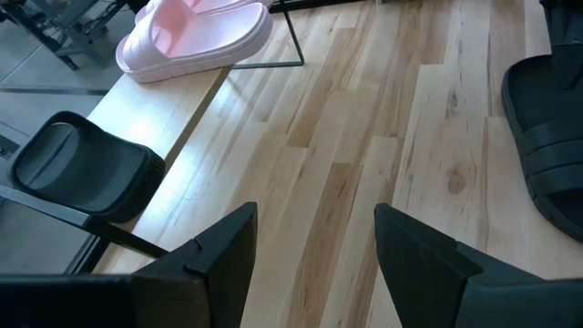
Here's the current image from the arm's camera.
### If a vertical line through the gripper splits the frame and I delete the piece lacking the pink slide seen at [180, 42], is it the left or right piece that gets deleted?
Right.

### Would the left-right distance between the pink slide seen at [180, 42] and the black slide seen at [543, 83] start shrinking if the pink slide seen at [180, 42] rolled toward the right of the picture?
Yes.

